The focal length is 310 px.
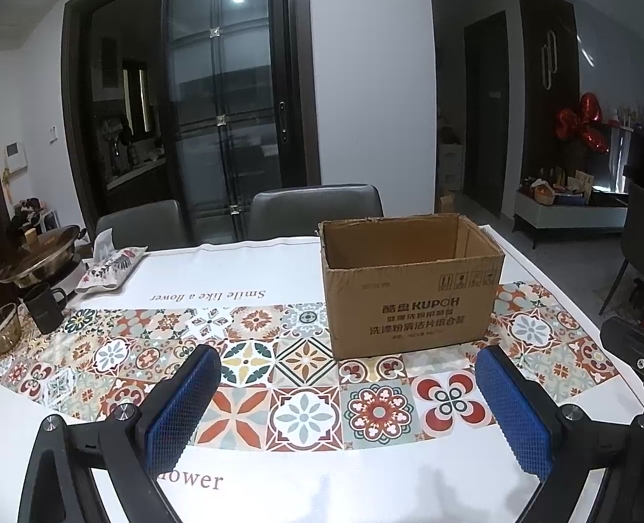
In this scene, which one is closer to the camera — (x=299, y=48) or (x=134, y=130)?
(x=299, y=48)

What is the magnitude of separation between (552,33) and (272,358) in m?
2.953

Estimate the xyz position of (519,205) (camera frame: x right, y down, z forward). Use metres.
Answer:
(1.683, -0.483, 2.227)

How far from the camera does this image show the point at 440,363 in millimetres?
393

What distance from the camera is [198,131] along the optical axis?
148.3cm

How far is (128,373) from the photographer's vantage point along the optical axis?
414 millimetres

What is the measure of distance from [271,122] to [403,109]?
676mm

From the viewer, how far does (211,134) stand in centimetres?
149.5

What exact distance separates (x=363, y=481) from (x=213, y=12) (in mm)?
1890

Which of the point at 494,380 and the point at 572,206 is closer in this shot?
the point at 494,380

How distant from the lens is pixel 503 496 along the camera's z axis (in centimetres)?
20.6

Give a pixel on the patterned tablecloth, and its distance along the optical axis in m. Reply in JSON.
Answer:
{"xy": [262, 401], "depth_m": 0.369}

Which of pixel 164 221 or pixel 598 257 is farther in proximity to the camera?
pixel 598 257

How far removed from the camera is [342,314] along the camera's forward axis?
14.82 inches

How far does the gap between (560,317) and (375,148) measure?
1.218m

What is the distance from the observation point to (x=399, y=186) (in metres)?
1.521

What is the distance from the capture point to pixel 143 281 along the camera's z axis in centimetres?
68.5

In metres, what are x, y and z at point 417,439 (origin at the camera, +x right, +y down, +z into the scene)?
(0.105, 0.203, 0.295)
